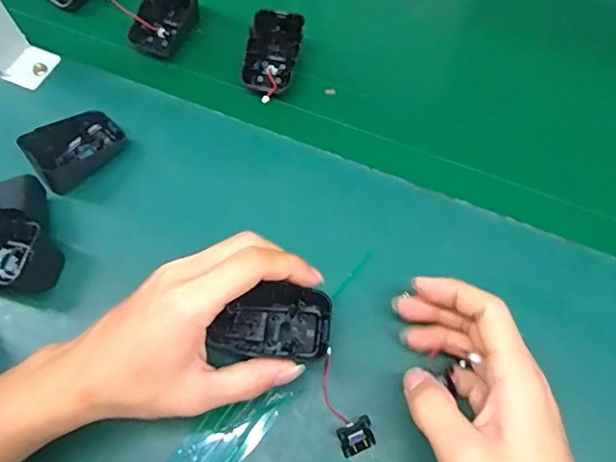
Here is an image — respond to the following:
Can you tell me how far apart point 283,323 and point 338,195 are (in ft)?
0.410

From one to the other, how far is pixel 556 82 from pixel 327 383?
1.408 feet

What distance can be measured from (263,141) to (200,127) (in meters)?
0.056

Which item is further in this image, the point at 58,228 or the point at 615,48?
the point at 615,48

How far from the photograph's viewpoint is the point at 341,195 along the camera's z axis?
42.6cm

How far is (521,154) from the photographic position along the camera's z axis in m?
0.604

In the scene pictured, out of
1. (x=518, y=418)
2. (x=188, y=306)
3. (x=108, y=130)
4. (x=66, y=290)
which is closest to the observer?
(x=518, y=418)

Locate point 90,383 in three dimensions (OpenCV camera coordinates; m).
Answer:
(-0.112, 0.078, 0.289)

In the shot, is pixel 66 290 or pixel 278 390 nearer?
pixel 278 390

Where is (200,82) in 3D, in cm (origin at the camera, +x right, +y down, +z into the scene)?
(-9.7, -13.6, 48.5)

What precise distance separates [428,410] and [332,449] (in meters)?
0.096

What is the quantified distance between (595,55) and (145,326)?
53.4cm

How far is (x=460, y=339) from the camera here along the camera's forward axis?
1.111ft

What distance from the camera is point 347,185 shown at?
428 mm

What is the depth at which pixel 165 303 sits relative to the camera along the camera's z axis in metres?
0.286

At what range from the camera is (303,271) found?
0.311 m

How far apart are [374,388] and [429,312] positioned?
6.2 cm

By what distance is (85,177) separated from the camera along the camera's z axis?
431mm

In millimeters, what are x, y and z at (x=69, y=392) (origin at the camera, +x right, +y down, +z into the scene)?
(-123, 82, 289)

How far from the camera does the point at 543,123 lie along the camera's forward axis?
1.942ft

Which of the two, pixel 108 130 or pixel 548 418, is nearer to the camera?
pixel 548 418

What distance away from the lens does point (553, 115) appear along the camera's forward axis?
0.586 metres

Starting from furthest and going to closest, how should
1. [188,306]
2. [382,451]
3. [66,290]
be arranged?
[66,290], [382,451], [188,306]
